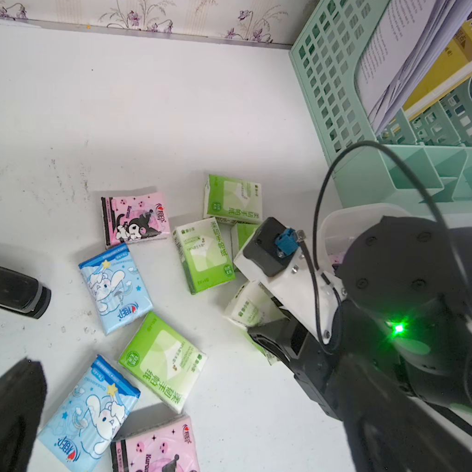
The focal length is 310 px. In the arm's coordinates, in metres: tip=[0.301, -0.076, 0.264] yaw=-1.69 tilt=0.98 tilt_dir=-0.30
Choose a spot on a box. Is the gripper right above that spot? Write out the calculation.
Box: pixel (159, 356)
Spot straight below the gripper: (132, 373)
Gap right in the picture ≈ 0.026 m
Gap up in the picture ≈ 0.014 m
Picture right, in the arm's axes = (cos(yaw), sin(yaw)) = (cos(-1.69), sin(-1.69)) = (-0.119, -0.993)
Picture up, in the arm's axes = (-sin(yaw), cos(yaw)) = (0.993, -0.119)
Move = gap right * picture right + gap up * picture up = 0.026 * (-0.119, -0.993) + 0.014 * (0.993, -0.119) = (0.011, -0.027) m
New position = tip + move = (0.301, -0.076) + (0.011, -0.027) = (0.312, -0.103) m
Distance to move = sqrt(0.011^2 + (-0.027)^2) = 0.029 m
Lined up (within 0.02 m)? 0.029 >= 0.02, so no
